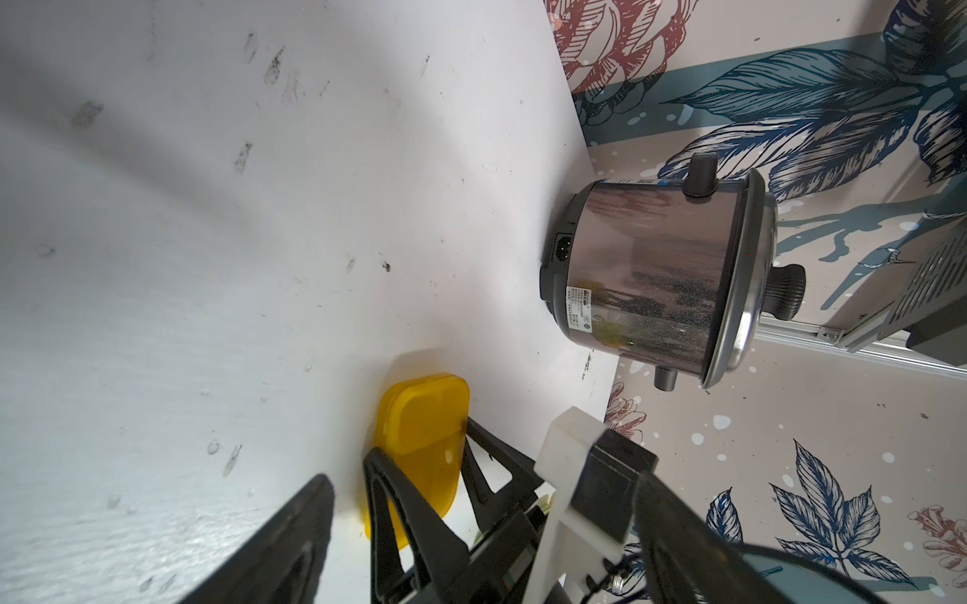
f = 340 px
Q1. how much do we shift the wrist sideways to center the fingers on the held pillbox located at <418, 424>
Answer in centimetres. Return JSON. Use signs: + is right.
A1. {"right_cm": -4}

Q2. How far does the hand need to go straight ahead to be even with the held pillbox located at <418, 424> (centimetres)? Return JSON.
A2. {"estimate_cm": 9}

